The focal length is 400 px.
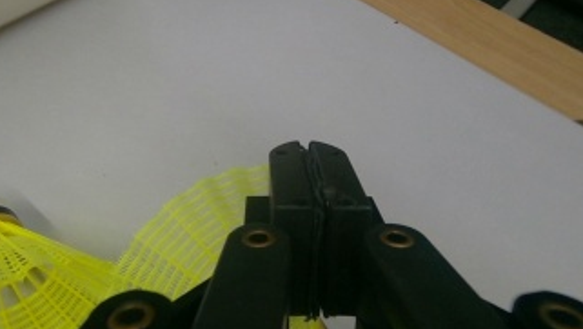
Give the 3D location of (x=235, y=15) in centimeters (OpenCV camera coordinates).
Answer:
(-3.7, -9.9, 25.6)

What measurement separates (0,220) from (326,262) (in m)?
0.14

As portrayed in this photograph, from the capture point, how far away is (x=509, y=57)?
285 millimetres

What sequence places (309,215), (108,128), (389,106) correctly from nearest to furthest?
(309,215) → (108,128) → (389,106)

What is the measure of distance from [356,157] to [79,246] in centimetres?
14.1

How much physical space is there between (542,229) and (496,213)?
0.02 m

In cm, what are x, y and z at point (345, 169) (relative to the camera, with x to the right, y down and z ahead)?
(1.4, 0.1, 10.0)

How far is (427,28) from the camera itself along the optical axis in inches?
11.31

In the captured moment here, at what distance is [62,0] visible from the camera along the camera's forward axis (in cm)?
24.4

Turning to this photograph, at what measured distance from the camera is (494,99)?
0.24 metres

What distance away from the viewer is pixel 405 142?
22.1 centimetres

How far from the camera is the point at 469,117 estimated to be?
235 mm

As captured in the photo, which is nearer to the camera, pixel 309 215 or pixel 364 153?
pixel 309 215

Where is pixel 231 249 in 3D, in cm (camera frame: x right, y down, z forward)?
(-1.1, 1.5, 7.1)

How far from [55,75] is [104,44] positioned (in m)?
0.03

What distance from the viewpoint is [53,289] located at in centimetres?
15.4

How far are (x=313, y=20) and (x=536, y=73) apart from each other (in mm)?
160

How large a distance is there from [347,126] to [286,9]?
0.10m

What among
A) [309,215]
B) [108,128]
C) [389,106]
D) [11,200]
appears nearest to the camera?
[309,215]

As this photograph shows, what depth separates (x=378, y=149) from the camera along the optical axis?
0.710 feet

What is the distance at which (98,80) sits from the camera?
8.56 inches

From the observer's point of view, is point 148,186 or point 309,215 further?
point 148,186
